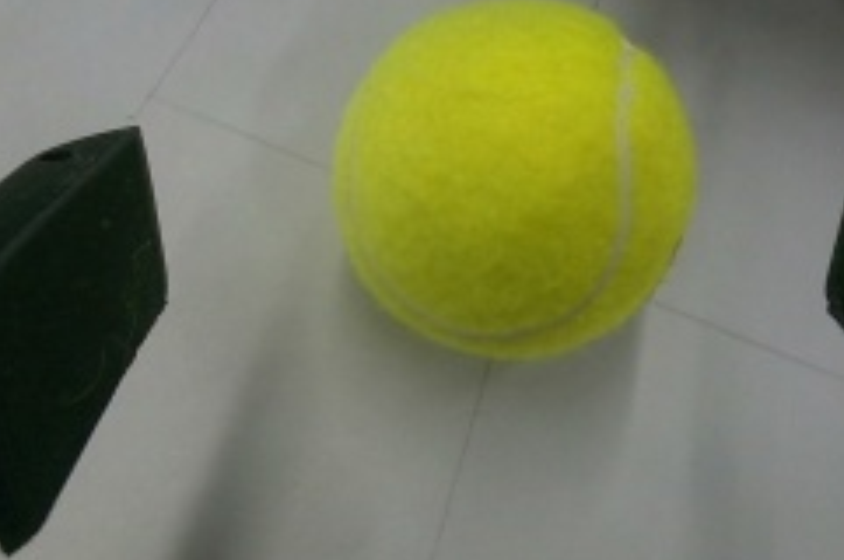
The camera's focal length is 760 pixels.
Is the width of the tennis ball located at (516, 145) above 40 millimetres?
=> yes
